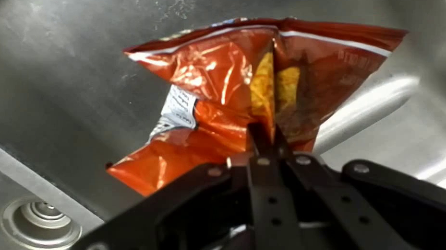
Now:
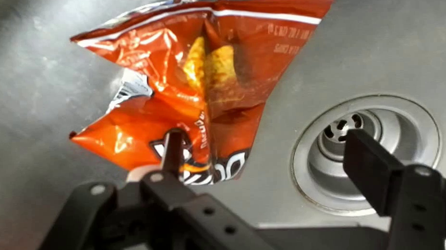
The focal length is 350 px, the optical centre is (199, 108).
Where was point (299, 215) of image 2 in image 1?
hidden
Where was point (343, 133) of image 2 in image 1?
hidden
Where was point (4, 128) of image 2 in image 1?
[6, 49]
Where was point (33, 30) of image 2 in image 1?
out of view
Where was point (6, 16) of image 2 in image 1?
out of view
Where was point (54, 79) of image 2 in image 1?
[39, 18]
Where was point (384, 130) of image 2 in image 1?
hidden
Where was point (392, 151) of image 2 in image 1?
hidden
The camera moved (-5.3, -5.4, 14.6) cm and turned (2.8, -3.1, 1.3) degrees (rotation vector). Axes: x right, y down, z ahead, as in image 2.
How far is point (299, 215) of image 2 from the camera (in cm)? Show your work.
In image 1: hidden, so can't triangulate
Depth ~ 30.8 cm
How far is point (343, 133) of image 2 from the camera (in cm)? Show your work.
In image 1: hidden, so can't triangulate
Depth ~ 31.6 cm
